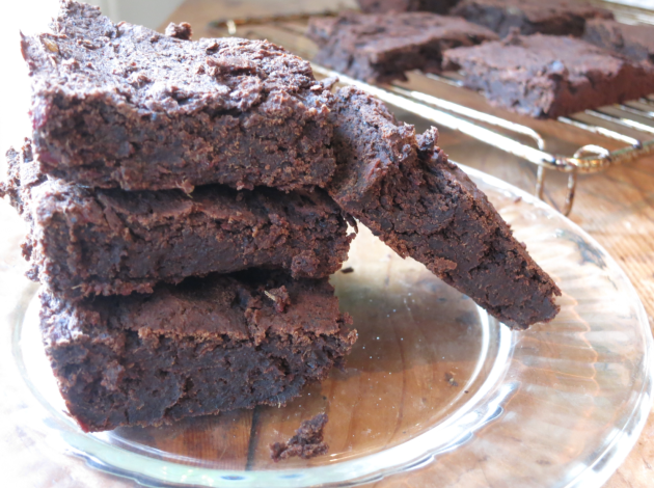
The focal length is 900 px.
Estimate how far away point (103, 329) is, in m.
0.170
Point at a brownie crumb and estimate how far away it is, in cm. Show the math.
Pixel: (303, 440)
Opposite edges: (272, 459), (328, 419)
Size in pixels = √((328 − 272)² + (459 − 419)²) = 69 px
Physical size ≈ 1.3 cm
Distance = focal length × physical size ÷ size in pixels = 900 × 1.3 ÷ 69 = 17.0 cm
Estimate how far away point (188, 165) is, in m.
0.166
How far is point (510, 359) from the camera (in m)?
0.195
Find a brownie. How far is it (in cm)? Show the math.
Pixel: (190, 349)
Opposite edges: (53, 364), (352, 330)
Size in pixels = √((352 − 53)² + (364 − 330)²) = 301 px
Physical size ≈ 5.9 cm
Distance = focal length × physical size ÷ size in pixels = 900 × 5.9 ÷ 301 = 17.6 cm
